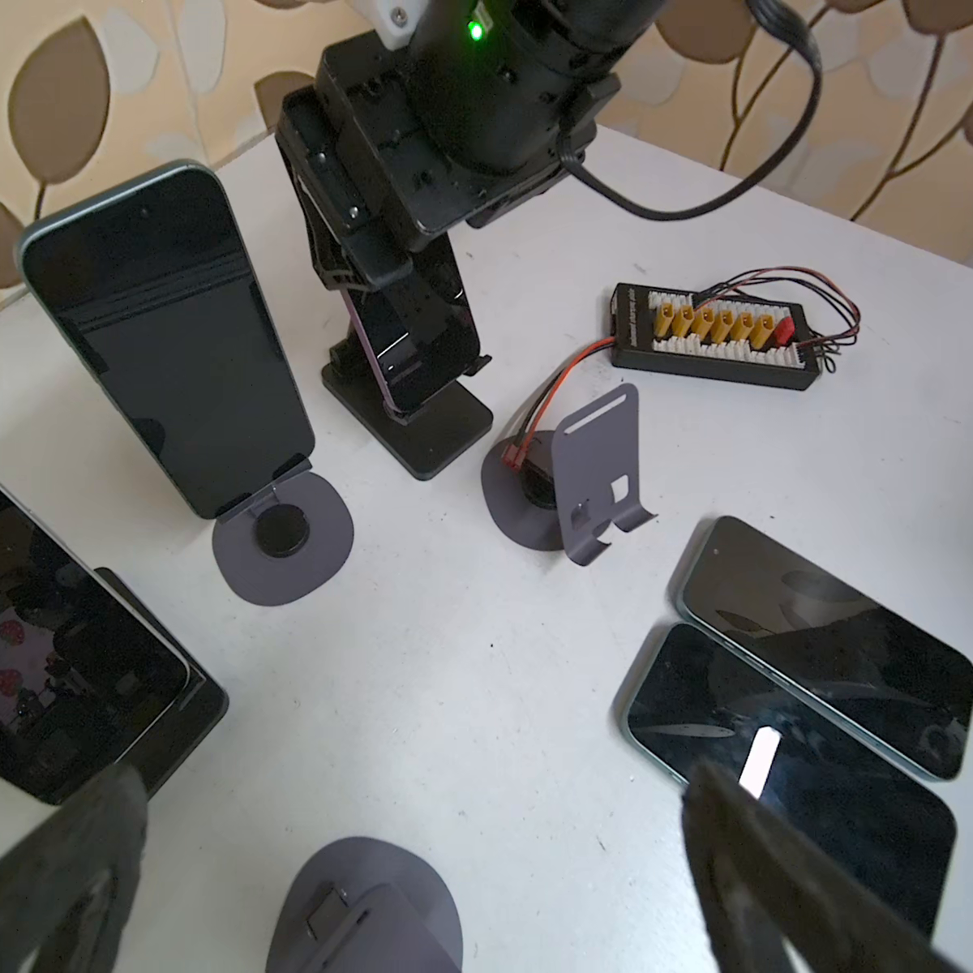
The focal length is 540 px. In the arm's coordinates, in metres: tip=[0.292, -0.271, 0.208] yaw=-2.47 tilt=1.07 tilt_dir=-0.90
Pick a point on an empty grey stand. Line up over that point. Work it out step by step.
Empty grey stand: at (365, 910)
Where the gripper would land: (417, 852)
Offset right in the image ≈ -0.015 m
Offset up in the image ≈ -0.017 m
Image right, in the arm's axes = (cos(yaw), sin(yaw)) = (cos(-2.47), sin(-2.47)) = (-0.783, -0.622)
Image up, in the arm's axes = (-sin(yaw), cos(yaw)) = (0.622, -0.783)
Move = offset right × image right + offset up × image up = -0.015 × (-0.783, -0.622) + (-0.017) × (0.622, -0.783) = (0.001, 0.023) m
Target = tip + move = (0.292, -0.271) + (0.001, 0.023) = (0.293, -0.248) m
Distance to move = √(0.001² + 0.023²) = 0.023 m
Lined up before the move (within 0.02 m)? 0.023 ≥ 0.02, so no
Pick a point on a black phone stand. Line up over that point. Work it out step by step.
Black phone stand: at (440, 430)
Where the gripper would land: (417, 852)
Offset right in the image ≈ 0.018 m
Offset up in the image ≈ 0.225 m
Image right, in the arm's axes = (cos(yaw), sin(yaw)) = (cos(-2.47), sin(-2.47)) = (-0.783, -0.622)
Image up, in the arm's axes = (-sin(yaw), cos(yaw)) = (0.622, -0.783)
Move = offset right × image right + offset up × image up = 0.018 × (-0.783, -0.622) + 0.225 × (0.622, -0.783) = (0.126, -0.187) m
Target = tip + move = (0.292, -0.271) + (0.126, -0.187) = (0.418, -0.458) m
Distance to move = √(0.126² + (-0.187)²) = 0.225 m
Lined up before the move (within 0.02 m)? 0.225 ≥ 0.02, so no
